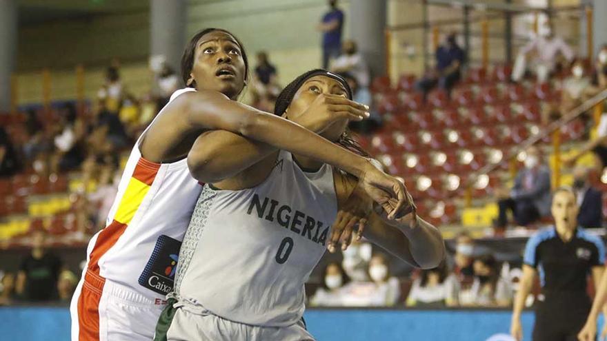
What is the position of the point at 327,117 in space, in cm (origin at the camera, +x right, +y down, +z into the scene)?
(7, -15, 330)

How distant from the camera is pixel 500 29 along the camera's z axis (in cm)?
2319

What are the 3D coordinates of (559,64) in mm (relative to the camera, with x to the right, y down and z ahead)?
(3851, -1601, 17094)

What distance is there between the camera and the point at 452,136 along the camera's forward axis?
55.4 feet

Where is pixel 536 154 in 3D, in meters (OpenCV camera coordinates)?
(2.77, -0.19, 13.48)

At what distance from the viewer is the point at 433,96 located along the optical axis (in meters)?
18.0

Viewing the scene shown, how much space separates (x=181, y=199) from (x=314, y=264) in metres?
0.72

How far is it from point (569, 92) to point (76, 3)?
1639cm

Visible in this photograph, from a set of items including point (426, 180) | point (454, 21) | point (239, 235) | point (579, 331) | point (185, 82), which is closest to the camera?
point (239, 235)

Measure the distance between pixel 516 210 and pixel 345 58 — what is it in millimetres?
5757

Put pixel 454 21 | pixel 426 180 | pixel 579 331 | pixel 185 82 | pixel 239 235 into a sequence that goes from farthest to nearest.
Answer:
pixel 454 21
pixel 426 180
pixel 579 331
pixel 185 82
pixel 239 235

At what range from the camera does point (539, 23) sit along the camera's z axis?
62.9 feet

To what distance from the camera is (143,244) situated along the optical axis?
4.25m

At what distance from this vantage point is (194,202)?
163 inches

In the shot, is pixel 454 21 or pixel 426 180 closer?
pixel 426 180

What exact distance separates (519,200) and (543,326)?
4.87 m

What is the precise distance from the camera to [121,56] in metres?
28.5

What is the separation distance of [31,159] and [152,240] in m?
18.2

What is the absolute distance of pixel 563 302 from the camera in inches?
323

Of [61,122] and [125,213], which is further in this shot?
[61,122]

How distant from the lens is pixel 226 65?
3891mm

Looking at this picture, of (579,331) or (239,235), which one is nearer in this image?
(239,235)

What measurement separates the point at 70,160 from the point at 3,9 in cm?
651
